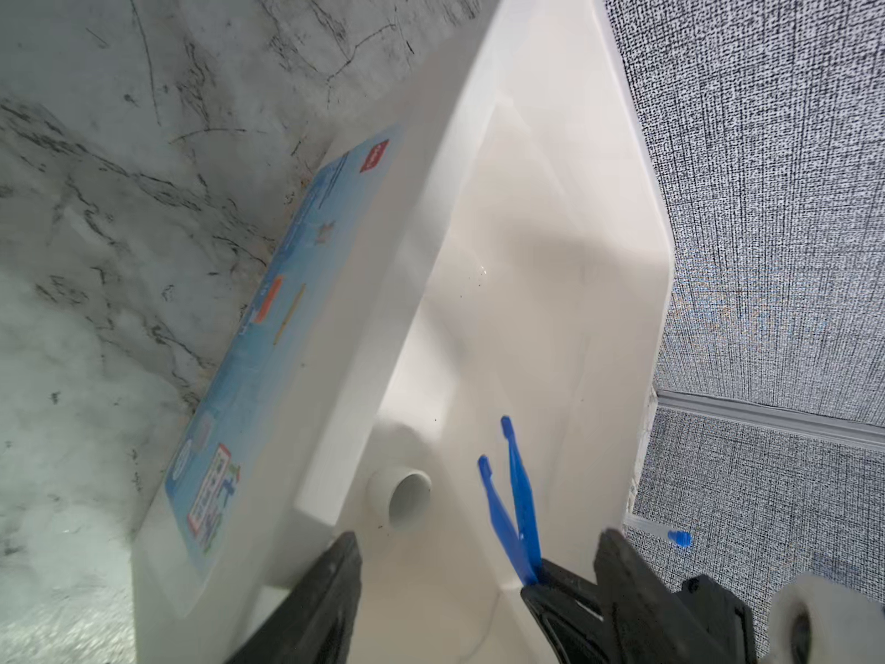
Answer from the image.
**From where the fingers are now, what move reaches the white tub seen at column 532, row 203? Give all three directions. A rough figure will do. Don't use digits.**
right five centimetres / up five centimetres / forward twenty-two centimetres

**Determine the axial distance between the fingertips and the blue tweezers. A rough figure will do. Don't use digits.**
six centimetres

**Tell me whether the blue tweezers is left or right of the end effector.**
right

